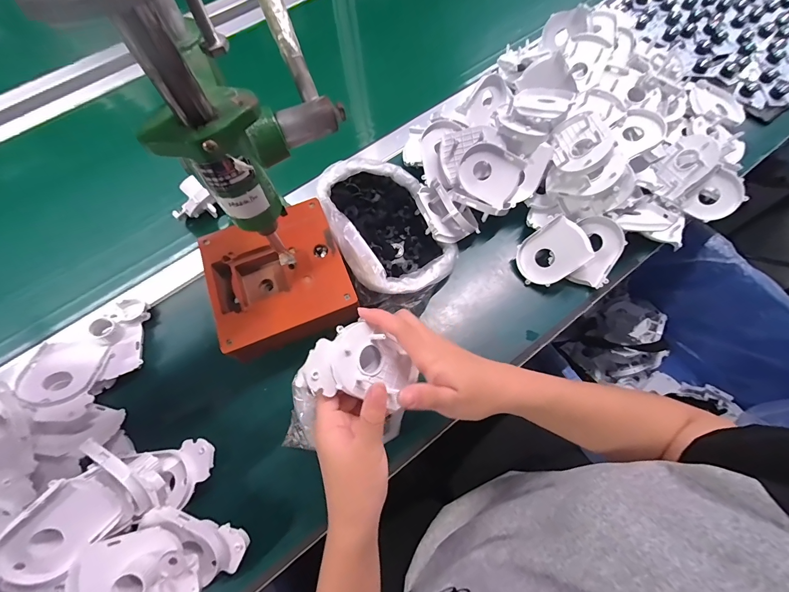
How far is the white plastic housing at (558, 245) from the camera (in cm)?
44.3
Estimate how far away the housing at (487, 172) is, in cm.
46.0
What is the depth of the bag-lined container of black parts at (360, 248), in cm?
46.7
